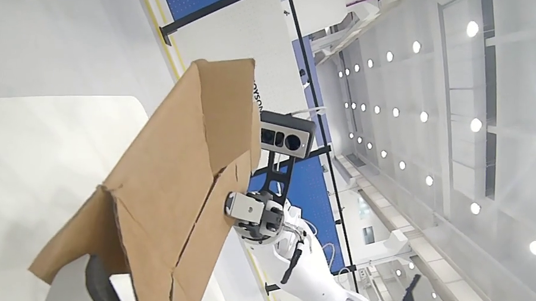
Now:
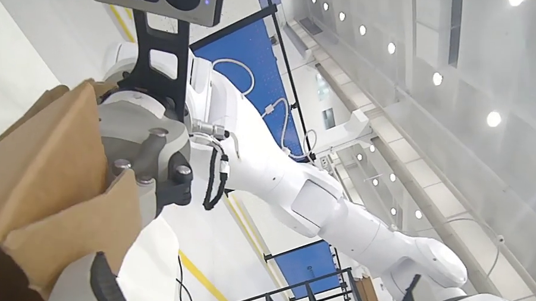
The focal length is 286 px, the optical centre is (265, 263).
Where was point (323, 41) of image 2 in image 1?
[366, 172]
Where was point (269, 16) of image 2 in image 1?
[324, 154]
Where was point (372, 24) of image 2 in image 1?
[411, 160]
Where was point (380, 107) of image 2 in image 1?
[419, 230]
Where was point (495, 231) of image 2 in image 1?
out of view
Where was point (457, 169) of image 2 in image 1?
[502, 293]
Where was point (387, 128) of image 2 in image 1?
[426, 248]
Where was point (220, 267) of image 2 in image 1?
out of view
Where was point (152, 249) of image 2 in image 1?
out of view
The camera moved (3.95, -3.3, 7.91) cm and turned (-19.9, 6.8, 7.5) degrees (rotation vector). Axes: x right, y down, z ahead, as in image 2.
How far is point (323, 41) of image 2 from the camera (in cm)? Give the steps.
In image 1: (366, 172)
Lens distortion: too large to triangulate
Estimated depth: about 560.2 cm
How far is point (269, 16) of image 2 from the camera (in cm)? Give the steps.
In image 1: (324, 154)
Lens distortion: too large to triangulate
Estimated depth: about 225.1 cm
